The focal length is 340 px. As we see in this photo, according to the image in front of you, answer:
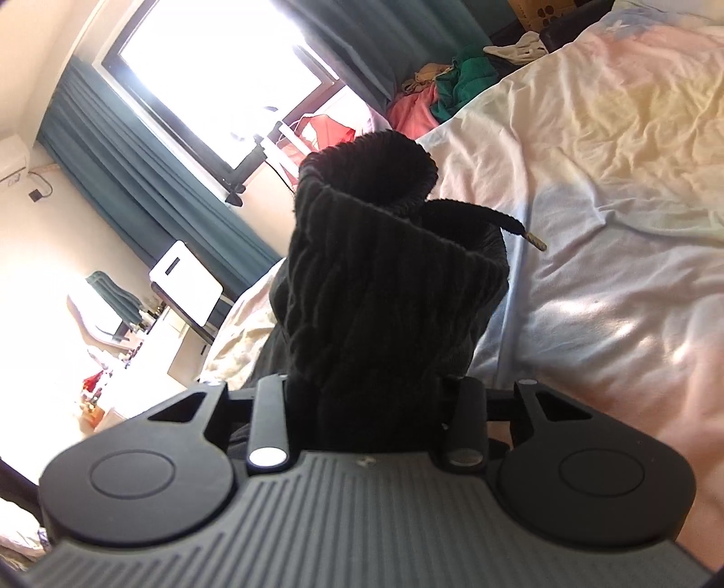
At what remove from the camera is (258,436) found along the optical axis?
0.207ft

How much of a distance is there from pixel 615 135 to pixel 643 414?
372mm

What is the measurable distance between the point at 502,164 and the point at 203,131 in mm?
1930

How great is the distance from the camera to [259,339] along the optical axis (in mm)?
626

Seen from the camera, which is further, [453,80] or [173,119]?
[173,119]

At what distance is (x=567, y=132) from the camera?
413mm

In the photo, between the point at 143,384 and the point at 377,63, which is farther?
the point at 377,63

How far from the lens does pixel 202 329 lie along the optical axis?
1.443 m

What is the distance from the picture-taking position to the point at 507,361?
0.258 metres

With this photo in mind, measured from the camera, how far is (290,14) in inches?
46.34

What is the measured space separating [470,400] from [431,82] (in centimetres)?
153.3

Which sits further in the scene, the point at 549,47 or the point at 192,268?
the point at 192,268

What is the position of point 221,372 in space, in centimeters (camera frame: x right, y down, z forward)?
(-31.6, 19.5, 65.9)

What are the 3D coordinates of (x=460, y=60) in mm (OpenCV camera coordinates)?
(362, -866, 1089)

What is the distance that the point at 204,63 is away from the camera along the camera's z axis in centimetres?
153.2

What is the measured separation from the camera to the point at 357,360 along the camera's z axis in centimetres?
7.5

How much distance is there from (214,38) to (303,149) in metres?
1.063
